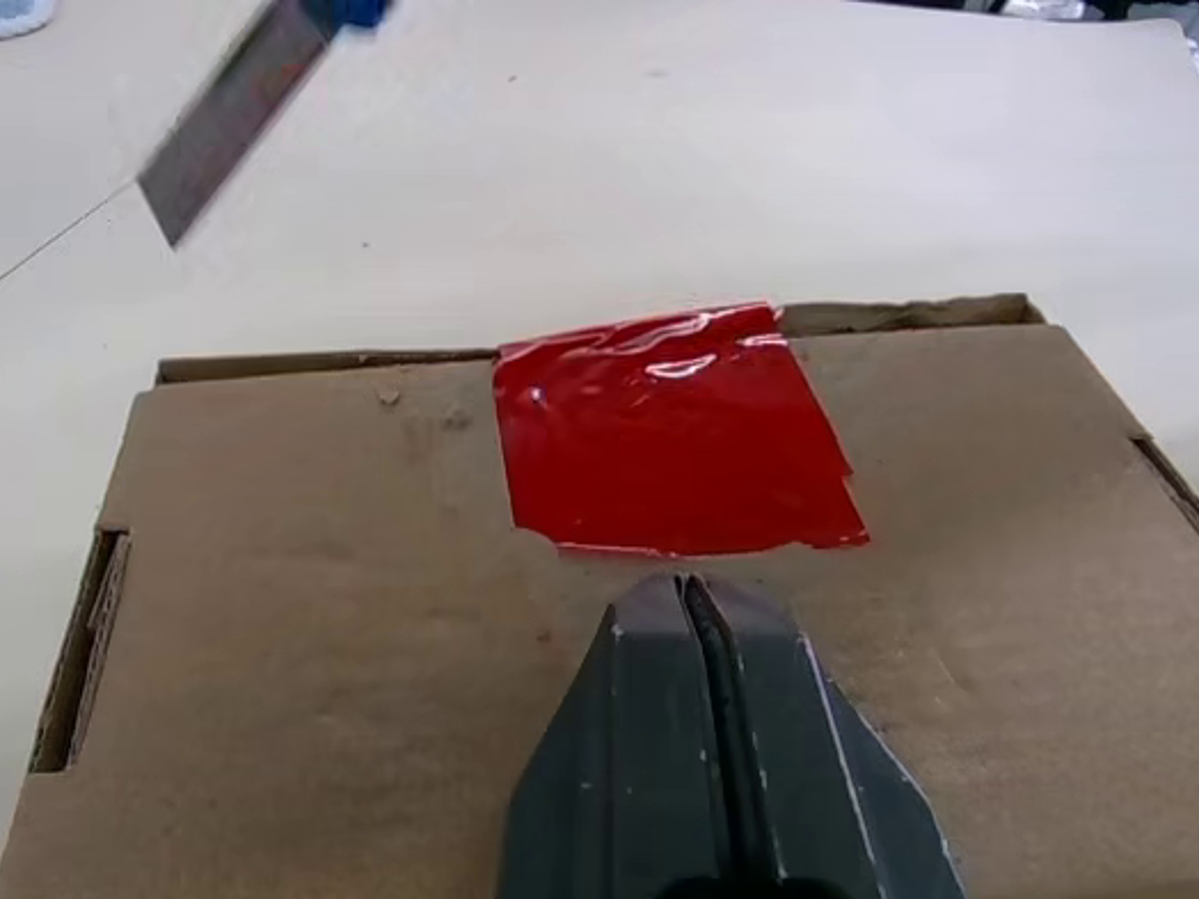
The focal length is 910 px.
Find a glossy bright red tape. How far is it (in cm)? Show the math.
Position in the image: (662, 435)
Edges: (507, 466), (826, 420)
Size in pixels = √((826 - 507)² + (466 - 420)²) = 322 px
Real size ≈ 4.5 cm
Distance from the camera = focal length × real size / size in pixels = 910 × 4.5 / 322 = 12.7 cm
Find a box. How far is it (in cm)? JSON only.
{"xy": [323, 653], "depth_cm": 10.2}
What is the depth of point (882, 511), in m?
0.118
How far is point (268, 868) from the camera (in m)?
0.085
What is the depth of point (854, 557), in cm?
11.3
